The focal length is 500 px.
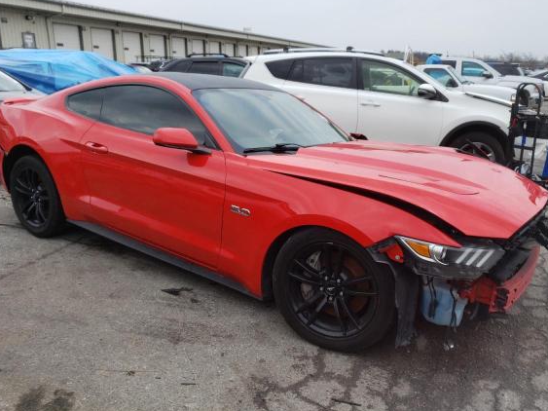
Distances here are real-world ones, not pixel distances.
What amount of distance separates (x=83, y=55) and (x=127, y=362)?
996cm

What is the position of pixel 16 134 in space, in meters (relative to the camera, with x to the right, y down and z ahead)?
(-2.27, -0.62, 4.49)

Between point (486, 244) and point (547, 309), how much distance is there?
4.47 feet

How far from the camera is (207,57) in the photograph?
1102 cm

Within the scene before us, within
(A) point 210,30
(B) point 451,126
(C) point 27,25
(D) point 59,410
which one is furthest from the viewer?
(A) point 210,30

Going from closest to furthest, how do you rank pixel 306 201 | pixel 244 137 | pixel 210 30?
1. pixel 306 201
2. pixel 244 137
3. pixel 210 30

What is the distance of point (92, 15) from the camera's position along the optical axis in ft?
85.9

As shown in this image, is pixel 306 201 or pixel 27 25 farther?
pixel 27 25

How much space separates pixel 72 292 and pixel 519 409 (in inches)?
114

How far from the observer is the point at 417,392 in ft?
8.45

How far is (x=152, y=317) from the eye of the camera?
3256mm

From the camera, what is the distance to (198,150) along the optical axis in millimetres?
3280

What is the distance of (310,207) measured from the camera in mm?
2787

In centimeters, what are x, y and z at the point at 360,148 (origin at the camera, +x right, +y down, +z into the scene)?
(63, -42, 365)

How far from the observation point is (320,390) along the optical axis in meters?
2.57

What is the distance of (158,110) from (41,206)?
1.64 meters

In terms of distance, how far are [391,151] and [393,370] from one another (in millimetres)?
1561

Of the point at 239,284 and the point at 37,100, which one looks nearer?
the point at 239,284

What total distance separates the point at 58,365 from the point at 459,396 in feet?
6.94

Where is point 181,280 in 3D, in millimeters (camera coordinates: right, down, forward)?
(-694, 567, 3793)

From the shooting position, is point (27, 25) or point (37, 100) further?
point (27, 25)

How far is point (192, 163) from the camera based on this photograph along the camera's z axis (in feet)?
10.9

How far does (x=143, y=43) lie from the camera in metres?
31.8
